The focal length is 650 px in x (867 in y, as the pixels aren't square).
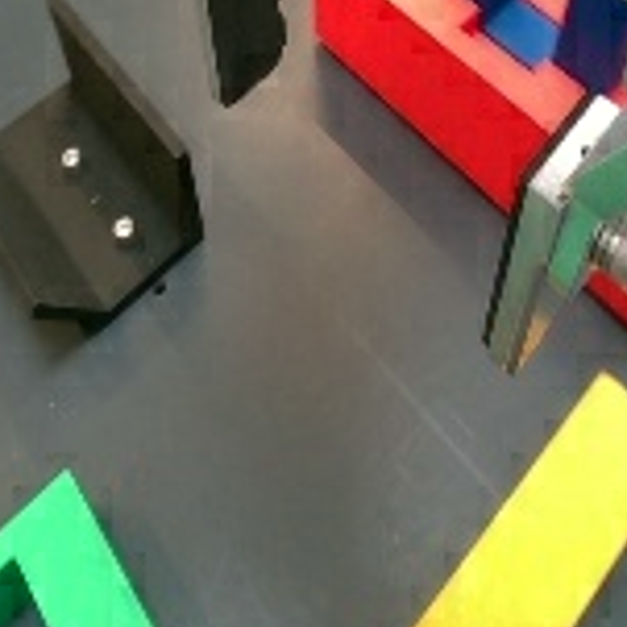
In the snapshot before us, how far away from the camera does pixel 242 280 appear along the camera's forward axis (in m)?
0.32

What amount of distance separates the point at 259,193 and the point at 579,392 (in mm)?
176

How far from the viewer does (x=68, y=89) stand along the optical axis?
1.234 feet

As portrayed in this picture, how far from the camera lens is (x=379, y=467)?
280 mm

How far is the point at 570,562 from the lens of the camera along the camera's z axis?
224mm

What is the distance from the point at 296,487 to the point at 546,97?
0.569ft

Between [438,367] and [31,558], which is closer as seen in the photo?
[31,558]

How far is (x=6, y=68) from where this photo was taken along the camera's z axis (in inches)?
15.51

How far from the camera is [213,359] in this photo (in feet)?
1.00

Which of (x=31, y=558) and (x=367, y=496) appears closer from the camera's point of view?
(x=31, y=558)

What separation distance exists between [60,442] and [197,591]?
0.08 meters

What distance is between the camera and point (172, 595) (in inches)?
10.22

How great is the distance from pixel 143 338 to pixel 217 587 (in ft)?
0.32

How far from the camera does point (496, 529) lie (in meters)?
0.23

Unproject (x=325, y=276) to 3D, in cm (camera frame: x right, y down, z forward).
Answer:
(0.6, -1.4, 32.2)

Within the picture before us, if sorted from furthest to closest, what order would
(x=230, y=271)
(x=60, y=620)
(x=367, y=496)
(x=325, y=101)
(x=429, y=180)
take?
(x=325, y=101) > (x=429, y=180) > (x=230, y=271) > (x=367, y=496) > (x=60, y=620)

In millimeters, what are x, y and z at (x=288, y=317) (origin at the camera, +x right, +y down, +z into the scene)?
(-12, 2, 313)

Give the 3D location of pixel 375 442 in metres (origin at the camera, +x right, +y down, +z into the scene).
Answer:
(0.028, 0.043, 0.284)

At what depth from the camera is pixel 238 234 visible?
0.34 meters

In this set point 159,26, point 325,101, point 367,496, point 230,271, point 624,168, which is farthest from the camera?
point 159,26

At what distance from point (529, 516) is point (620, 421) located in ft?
0.16

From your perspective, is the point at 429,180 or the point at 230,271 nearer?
the point at 230,271

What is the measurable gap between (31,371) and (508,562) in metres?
0.22
